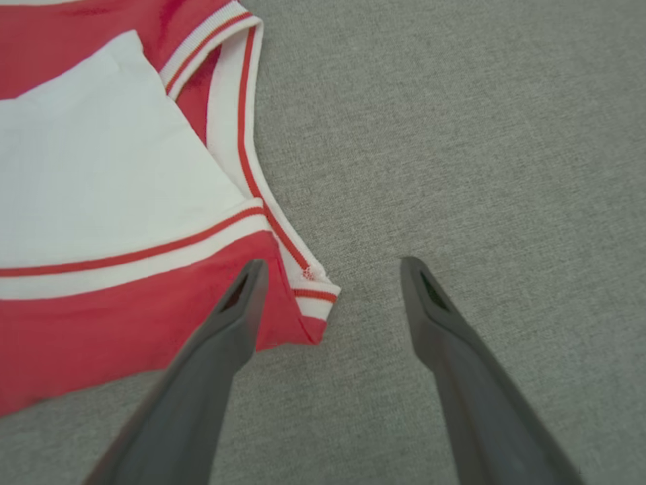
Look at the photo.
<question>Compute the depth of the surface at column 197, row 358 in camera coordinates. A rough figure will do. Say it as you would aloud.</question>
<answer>seven centimetres</answer>
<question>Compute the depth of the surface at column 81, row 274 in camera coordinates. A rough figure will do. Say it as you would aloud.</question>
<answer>thirteen centimetres</answer>
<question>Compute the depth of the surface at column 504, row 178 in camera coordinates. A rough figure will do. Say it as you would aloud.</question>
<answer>fifteen centimetres</answer>
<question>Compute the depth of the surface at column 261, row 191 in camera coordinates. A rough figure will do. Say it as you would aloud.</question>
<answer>fourteen centimetres</answer>
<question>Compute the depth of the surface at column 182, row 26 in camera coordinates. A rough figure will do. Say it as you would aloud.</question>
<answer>sixteen centimetres</answer>
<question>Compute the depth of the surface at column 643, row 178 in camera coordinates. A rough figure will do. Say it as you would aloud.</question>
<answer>fifteen centimetres</answer>
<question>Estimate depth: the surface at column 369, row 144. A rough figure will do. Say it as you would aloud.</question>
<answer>sixteen centimetres</answer>
